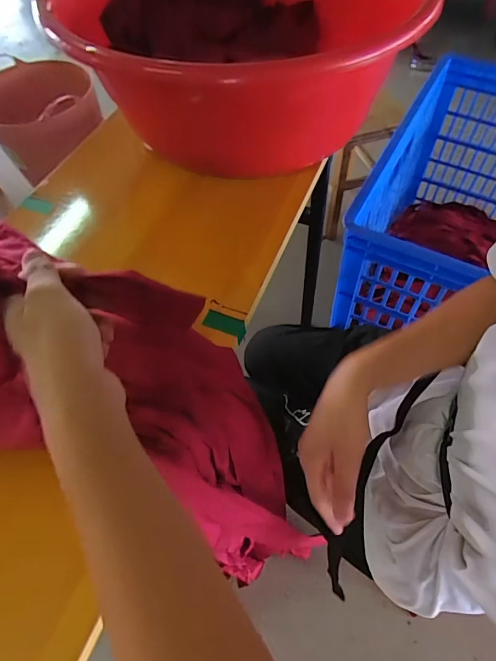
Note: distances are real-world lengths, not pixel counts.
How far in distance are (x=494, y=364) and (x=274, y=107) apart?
1.224 ft

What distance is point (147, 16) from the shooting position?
2.200 ft

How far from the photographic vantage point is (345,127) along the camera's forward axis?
54.5cm

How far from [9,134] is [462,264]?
1.470 meters

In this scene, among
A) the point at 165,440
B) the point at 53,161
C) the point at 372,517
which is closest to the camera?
the point at 165,440

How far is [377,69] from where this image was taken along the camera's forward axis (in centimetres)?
46.8

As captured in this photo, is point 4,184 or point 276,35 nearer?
point 276,35

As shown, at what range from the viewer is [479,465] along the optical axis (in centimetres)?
31.6

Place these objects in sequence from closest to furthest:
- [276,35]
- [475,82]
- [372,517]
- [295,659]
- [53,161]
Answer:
[372,517]
[276,35]
[295,659]
[475,82]
[53,161]

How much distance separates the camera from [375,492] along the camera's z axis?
462mm

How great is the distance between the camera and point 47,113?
1332 mm

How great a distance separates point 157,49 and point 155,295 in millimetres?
638

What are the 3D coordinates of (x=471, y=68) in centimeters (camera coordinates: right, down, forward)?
(63.3, -72.9, 106.9)

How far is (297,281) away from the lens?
1.191m

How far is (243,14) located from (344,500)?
2.675ft

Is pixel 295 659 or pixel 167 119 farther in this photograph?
pixel 295 659

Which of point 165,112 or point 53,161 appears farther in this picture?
point 53,161

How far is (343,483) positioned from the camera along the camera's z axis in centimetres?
36.6

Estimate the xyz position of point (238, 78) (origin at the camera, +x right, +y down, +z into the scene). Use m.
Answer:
(-0.007, -0.262, 0.416)

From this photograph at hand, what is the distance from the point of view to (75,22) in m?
0.719

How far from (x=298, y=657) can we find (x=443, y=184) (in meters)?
1.384

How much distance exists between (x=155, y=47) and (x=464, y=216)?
992 millimetres

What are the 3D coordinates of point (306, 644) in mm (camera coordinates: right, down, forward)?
(133, 684, 815)
